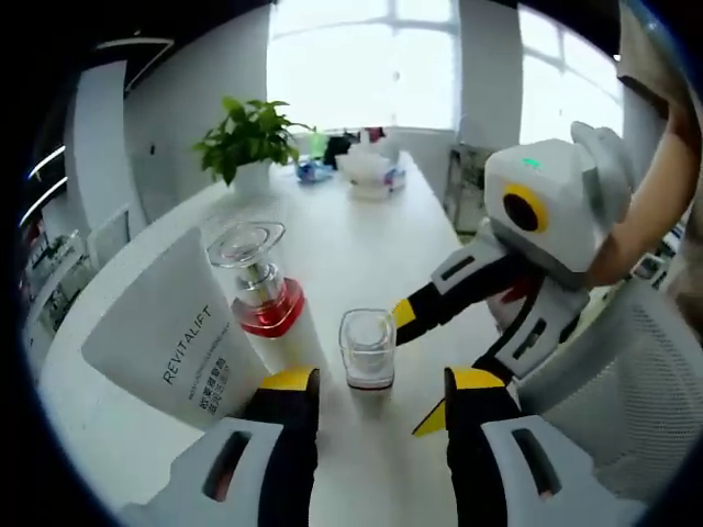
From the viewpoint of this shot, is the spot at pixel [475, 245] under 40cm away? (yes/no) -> Yes.
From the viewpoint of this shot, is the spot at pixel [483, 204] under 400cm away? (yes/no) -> Yes.
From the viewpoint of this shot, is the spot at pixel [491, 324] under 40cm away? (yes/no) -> Yes.
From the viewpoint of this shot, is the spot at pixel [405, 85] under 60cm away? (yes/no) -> No.
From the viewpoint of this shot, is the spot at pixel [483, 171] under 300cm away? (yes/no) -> Yes.
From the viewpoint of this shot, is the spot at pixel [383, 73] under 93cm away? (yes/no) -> No.
